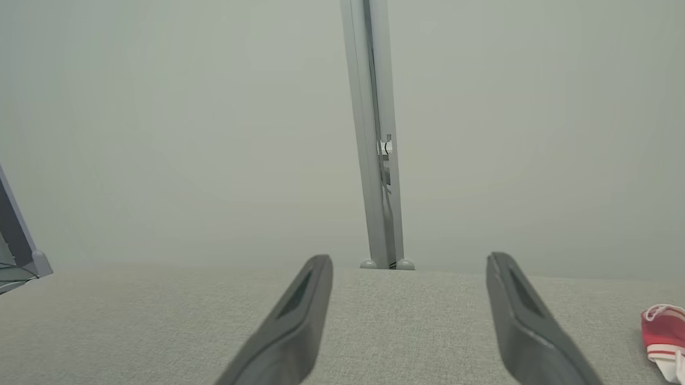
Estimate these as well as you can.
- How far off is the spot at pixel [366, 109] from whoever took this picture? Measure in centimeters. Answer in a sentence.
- The depth is 72.4 centimetres.
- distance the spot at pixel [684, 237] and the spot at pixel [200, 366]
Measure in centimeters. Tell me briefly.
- roughly 74.6 centimetres
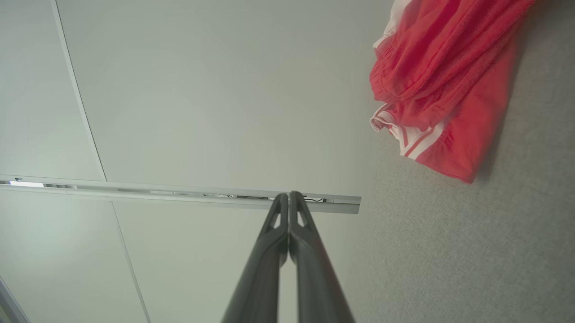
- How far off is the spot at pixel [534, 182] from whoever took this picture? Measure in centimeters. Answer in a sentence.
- The depth is 13.3 centimetres.
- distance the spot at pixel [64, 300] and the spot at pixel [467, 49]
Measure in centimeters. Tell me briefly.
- roughly 167.0 centimetres
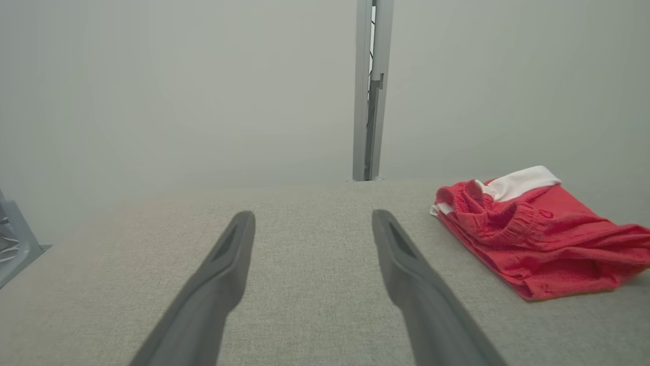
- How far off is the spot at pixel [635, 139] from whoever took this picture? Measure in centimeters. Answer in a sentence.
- The depth is 77.0 centimetres.
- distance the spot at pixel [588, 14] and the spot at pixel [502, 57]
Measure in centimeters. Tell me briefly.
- roughly 20.0 centimetres
